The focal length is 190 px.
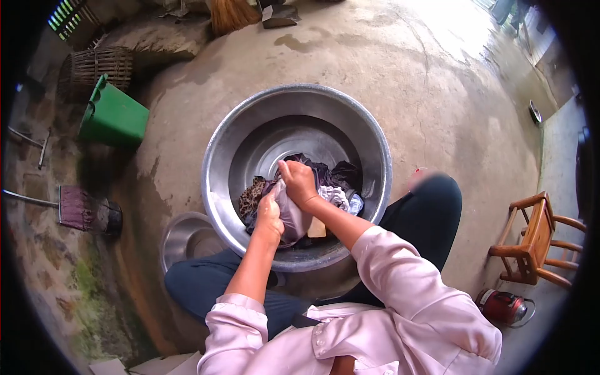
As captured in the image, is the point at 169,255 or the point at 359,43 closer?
the point at 169,255

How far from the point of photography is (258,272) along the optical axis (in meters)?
0.337

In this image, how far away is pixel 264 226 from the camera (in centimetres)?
38.3

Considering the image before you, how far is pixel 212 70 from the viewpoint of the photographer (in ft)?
3.452

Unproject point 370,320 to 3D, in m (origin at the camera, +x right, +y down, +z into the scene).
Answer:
(0.104, 0.208, 0.204)

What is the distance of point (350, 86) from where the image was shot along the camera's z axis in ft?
2.841

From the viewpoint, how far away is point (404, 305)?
0.197 metres

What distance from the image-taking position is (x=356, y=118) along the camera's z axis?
24.71 inches

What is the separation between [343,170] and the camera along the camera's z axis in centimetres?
73.0

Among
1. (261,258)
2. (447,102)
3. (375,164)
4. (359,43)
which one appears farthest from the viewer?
(359,43)

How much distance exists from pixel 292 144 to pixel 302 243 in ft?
1.314

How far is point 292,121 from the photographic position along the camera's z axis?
81.2 cm

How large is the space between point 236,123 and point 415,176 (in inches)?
29.18

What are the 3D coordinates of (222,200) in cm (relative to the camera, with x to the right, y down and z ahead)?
(-28.7, 9.0, 68.0)

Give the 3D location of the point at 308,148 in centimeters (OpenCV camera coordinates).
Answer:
(4.0, -11.3, 78.2)

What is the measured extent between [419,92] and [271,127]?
0.791 m

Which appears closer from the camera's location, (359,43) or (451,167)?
(451,167)

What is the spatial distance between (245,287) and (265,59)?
1.137m

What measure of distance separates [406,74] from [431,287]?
106.4 centimetres

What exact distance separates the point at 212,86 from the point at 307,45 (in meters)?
0.649

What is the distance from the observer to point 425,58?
865 mm

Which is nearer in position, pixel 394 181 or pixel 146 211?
pixel 394 181

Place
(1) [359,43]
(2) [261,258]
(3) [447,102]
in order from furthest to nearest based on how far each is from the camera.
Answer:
(1) [359,43]
(3) [447,102]
(2) [261,258]
